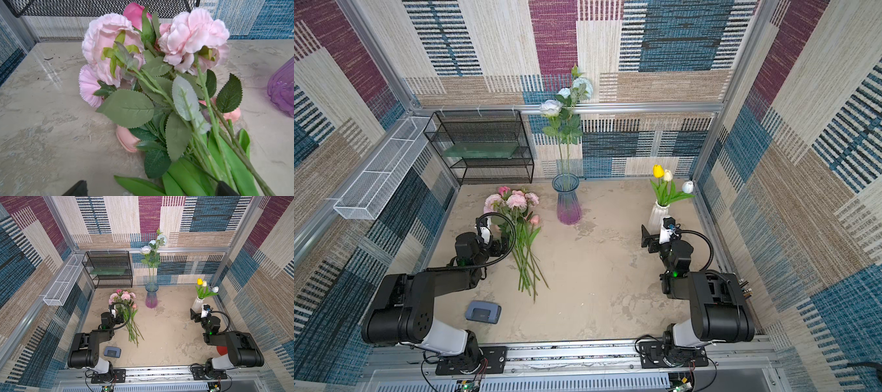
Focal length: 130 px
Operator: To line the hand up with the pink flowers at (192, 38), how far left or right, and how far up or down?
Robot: Move 1.6 inches to the right and 3.6 inches up to align with the pink flowers at (192, 38).
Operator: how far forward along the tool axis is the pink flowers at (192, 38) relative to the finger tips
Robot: The pink flowers at (192, 38): 3.4 inches.
